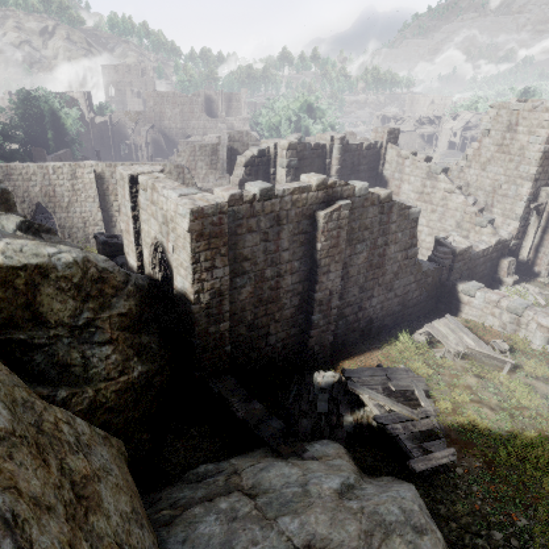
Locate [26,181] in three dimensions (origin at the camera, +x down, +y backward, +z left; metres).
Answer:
(-6.93, -31.08, 18.63)

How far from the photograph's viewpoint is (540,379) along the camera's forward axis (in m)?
16.9

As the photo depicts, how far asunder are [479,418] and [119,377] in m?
12.1

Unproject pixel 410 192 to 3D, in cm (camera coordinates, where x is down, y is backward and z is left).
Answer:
(-521, -2900, -876)

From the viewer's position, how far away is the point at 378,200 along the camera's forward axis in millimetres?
16971

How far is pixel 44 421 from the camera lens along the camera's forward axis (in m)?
6.64

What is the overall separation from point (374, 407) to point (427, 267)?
9699 mm

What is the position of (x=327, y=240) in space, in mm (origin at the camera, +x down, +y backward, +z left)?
(-1157, -15361, -1816)

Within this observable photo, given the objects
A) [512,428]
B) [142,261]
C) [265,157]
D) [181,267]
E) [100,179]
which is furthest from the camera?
[100,179]

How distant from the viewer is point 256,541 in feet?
27.3

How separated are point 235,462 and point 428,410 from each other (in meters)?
7.29

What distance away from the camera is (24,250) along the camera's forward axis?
949 cm

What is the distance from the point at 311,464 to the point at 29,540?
25.1 ft

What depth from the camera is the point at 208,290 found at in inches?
511

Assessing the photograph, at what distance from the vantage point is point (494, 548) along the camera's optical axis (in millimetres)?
10040

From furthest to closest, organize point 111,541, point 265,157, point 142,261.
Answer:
point 265,157, point 142,261, point 111,541

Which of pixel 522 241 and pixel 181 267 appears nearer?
pixel 181 267

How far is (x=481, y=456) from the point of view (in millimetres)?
12951

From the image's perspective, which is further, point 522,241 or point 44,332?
point 522,241

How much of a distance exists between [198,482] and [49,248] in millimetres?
7084

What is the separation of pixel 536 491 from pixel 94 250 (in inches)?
1189

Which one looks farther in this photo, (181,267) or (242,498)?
(181,267)

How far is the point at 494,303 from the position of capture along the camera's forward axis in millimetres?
20703
